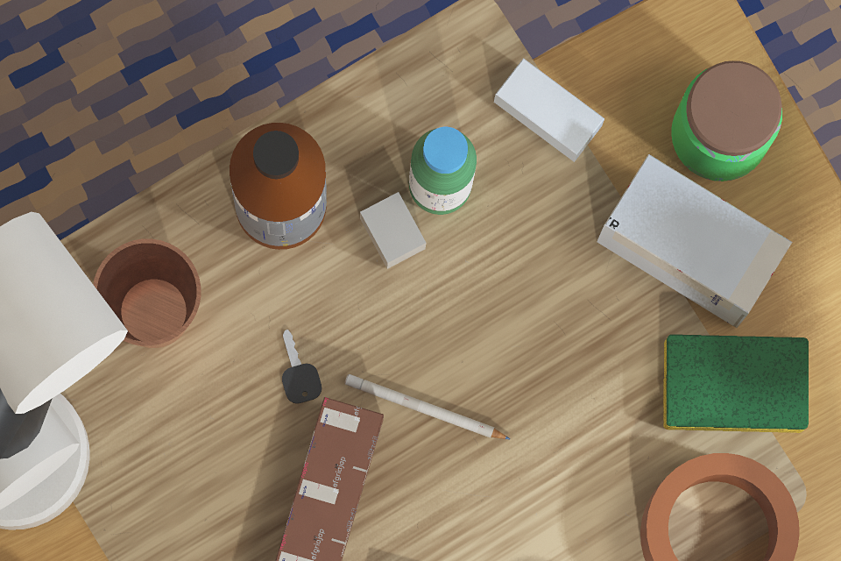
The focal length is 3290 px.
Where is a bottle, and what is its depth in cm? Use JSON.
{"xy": [279, 185], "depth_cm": 219.2}
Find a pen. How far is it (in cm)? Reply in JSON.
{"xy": [423, 407], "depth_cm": 232.0}
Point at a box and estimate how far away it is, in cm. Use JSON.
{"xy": [693, 241], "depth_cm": 228.1}
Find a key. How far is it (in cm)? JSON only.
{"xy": [300, 376], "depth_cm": 232.6}
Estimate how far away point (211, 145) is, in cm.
316.3
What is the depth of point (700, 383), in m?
2.309
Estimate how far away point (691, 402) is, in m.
2.307
